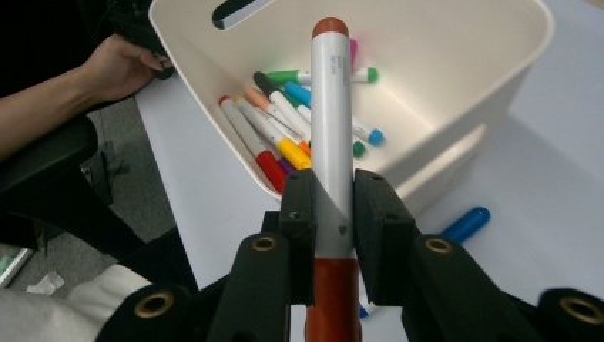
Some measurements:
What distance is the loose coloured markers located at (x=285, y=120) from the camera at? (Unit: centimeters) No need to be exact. That's 33 cm.
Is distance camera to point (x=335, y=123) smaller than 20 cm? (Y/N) Y
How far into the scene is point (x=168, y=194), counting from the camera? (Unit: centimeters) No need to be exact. Maybe 35 cm.
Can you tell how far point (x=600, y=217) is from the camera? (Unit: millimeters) Somewhere near 239 mm.
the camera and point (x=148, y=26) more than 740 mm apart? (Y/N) N
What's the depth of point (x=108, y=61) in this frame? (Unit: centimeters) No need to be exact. It's roughly 37 cm from the lens.
